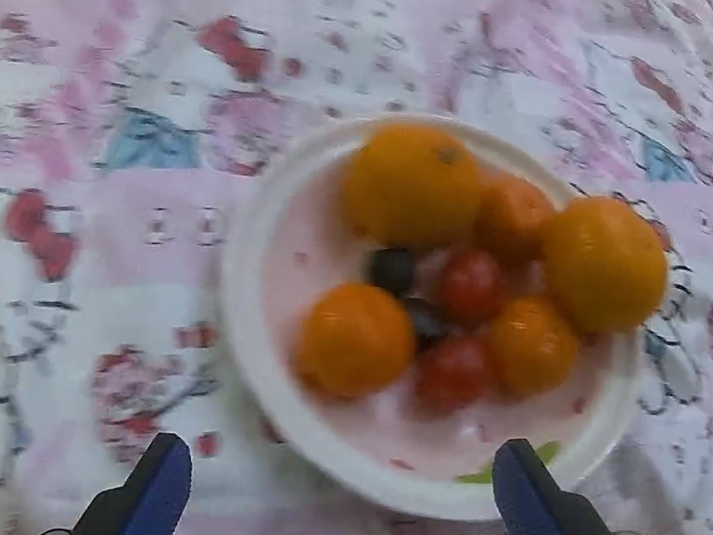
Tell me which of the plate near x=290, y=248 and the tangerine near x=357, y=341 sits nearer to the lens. The tangerine.
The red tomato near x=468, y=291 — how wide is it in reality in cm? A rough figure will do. 3 cm.
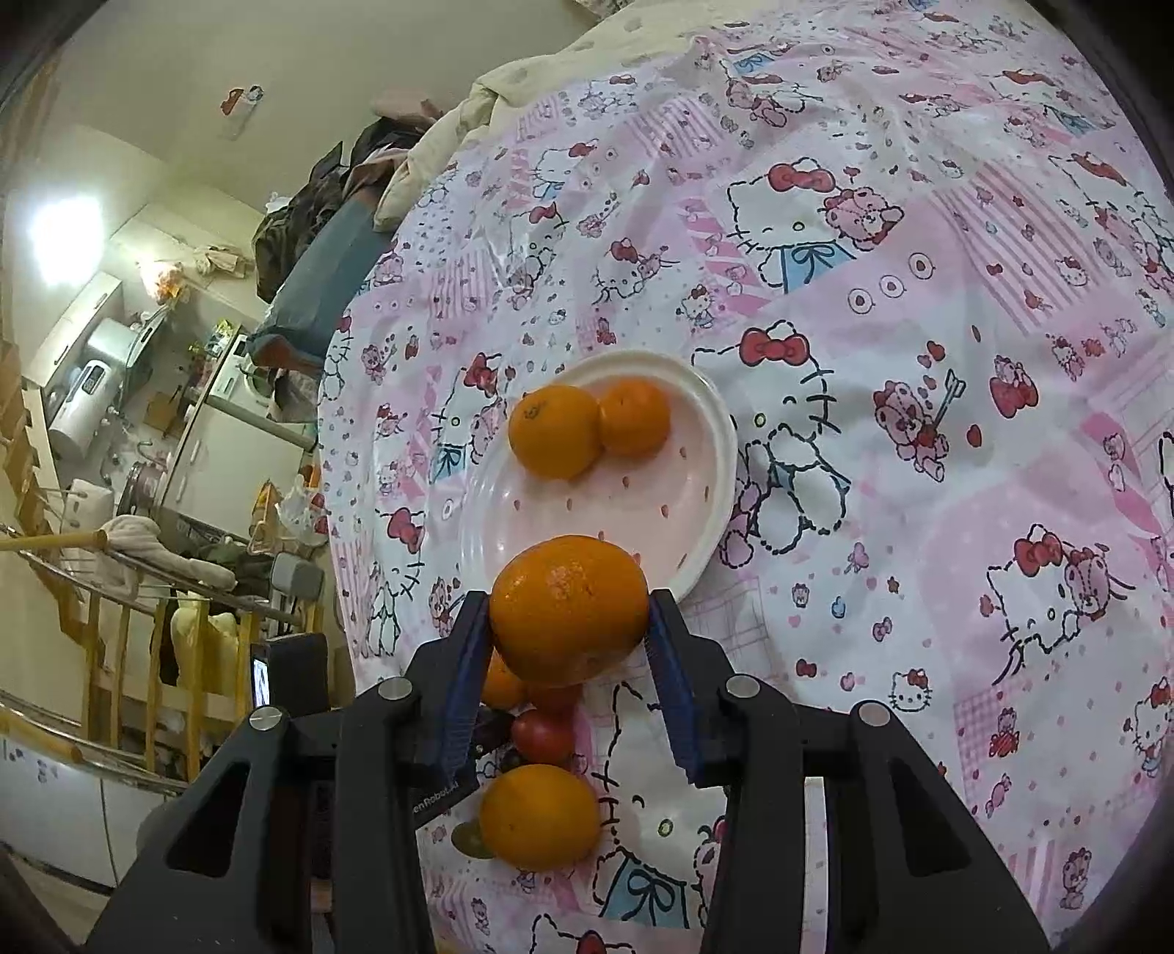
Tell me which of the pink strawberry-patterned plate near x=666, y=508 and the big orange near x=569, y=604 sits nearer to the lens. The big orange.
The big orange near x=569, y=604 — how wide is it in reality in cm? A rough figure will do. 4 cm.
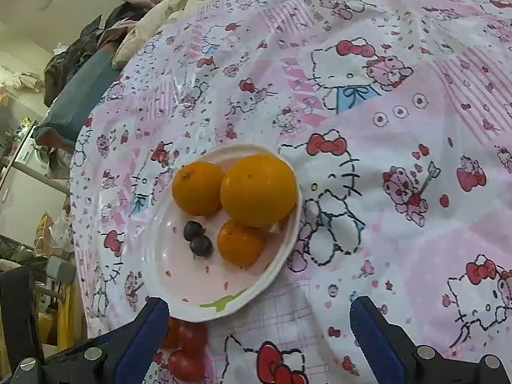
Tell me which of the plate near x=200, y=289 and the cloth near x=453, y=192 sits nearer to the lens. The cloth.
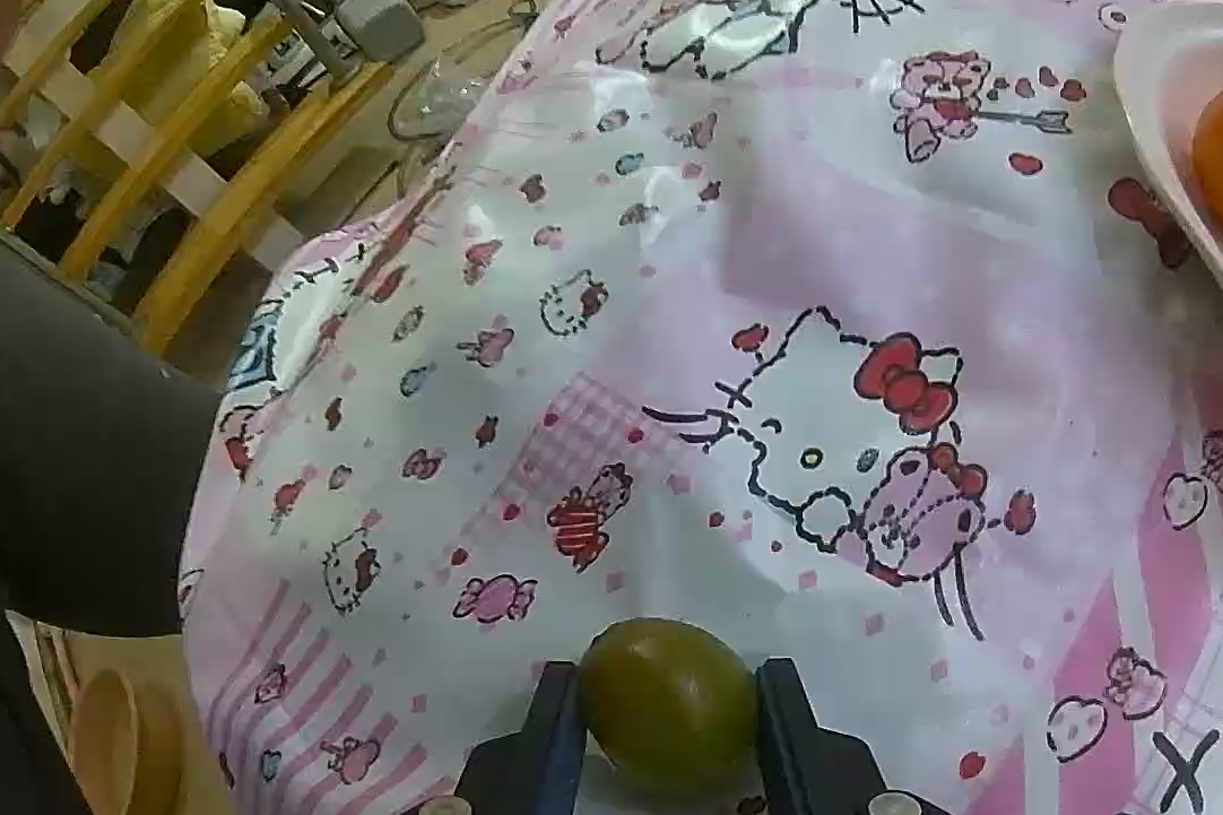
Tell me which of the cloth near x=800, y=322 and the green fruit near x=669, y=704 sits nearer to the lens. The green fruit.
